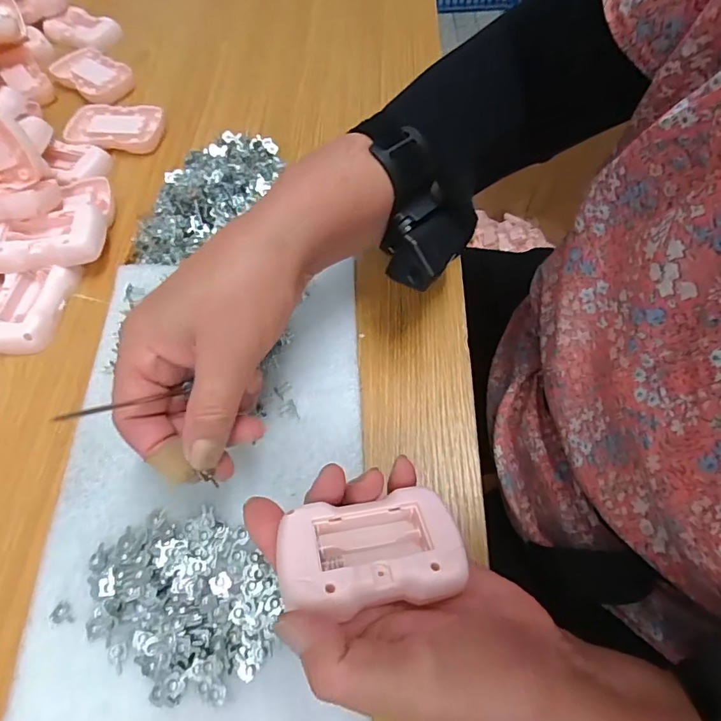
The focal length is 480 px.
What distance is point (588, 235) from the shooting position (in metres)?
0.286

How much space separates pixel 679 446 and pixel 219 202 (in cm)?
36.8

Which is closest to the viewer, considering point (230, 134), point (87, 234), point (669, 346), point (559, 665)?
point (559, 665)

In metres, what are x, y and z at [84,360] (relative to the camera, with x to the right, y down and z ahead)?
(-0.203, 0.000, 0.350)

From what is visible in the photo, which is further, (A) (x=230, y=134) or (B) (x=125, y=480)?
(A) (x=230, y=134)

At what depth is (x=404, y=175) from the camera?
0.282m

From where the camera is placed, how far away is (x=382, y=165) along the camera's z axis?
268 mm

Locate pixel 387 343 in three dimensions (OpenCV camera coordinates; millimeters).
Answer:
(20, -12, 352)

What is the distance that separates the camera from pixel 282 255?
0.776 feet

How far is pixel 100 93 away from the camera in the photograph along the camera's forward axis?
502 millimetres

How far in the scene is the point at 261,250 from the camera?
0.233m

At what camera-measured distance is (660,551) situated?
271 mm

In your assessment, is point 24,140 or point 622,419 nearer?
point 622,419

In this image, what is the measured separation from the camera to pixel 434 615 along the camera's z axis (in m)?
0.206

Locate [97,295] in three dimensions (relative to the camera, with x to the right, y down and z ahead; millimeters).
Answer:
(-213, -52, 386)

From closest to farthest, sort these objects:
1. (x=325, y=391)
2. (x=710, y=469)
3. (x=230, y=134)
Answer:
1. (x=710, y=469)
2. (x=325, y=391)
3. (x=230, y=134)

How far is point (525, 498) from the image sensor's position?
1.258 feet

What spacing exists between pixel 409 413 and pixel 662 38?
0.798 ft

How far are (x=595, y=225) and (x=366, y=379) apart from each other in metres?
0.173

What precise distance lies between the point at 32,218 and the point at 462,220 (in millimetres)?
339

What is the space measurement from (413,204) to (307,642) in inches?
9.27

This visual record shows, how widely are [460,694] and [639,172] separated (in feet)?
0.824

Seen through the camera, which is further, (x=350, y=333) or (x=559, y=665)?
(x=350, y=333)
